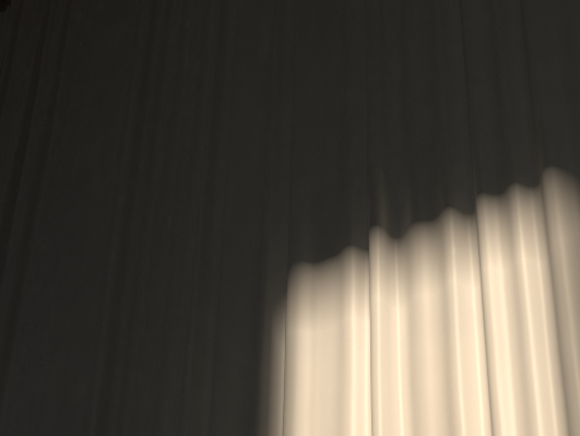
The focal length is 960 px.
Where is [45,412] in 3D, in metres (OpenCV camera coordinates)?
(-1.66, 1.31, 6.53)

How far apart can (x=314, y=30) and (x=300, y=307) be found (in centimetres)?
214

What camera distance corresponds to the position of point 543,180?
16.1 ft

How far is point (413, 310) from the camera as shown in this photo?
5027mm

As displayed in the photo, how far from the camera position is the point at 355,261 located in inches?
215

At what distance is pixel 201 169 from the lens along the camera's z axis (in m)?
6.74

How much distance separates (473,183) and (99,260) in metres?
2.94

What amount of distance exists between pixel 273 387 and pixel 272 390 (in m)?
0.02

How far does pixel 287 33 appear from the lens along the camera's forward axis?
700 cm

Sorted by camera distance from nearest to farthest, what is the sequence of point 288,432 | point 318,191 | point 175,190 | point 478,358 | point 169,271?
point 478,358 → point 288,432 → point 318,191 → point 169,271 → point 175,190

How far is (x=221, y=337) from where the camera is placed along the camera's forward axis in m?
5.79

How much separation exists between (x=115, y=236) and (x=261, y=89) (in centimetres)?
143

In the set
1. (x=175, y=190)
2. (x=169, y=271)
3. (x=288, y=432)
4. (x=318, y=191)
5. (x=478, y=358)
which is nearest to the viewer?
(x=478, y=358)

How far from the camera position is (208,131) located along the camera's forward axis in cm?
690

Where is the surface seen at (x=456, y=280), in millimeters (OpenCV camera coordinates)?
(852, 310, 4937)

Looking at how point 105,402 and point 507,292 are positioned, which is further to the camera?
point 105,402

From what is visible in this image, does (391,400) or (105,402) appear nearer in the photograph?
(391,400)

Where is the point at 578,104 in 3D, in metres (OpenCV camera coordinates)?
(1.49, -0.59, 5.08)

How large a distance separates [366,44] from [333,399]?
2.38 m

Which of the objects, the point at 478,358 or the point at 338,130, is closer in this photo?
the point at 478,358

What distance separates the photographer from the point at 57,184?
786cm

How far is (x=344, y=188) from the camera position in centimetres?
579

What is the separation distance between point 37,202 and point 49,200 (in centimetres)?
16
